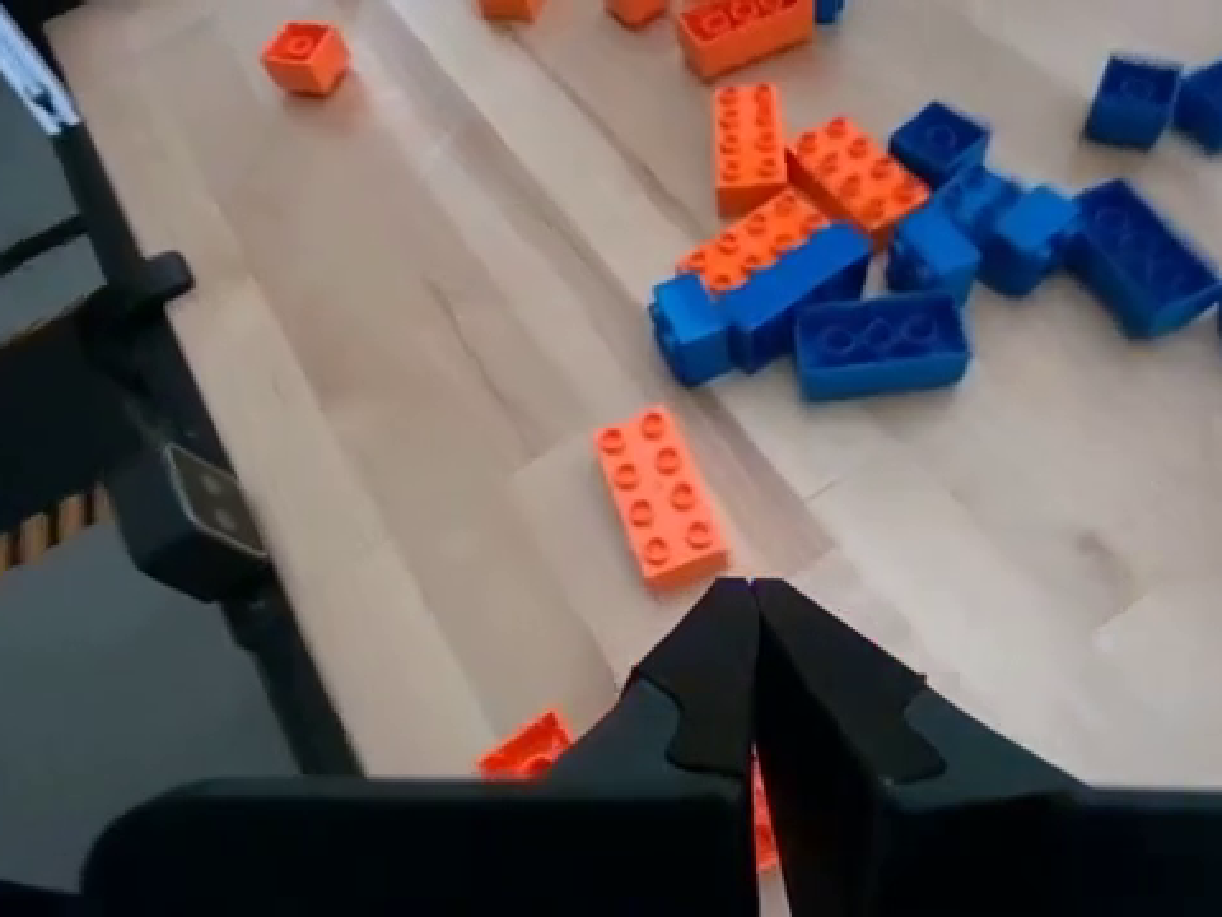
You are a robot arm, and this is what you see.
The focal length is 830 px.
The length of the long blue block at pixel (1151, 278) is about 62 millimeters.
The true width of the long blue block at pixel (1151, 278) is 39 millimeters.
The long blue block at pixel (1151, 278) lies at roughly 319 millimeters from the camera.
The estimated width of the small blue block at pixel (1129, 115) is 33 millimeters.
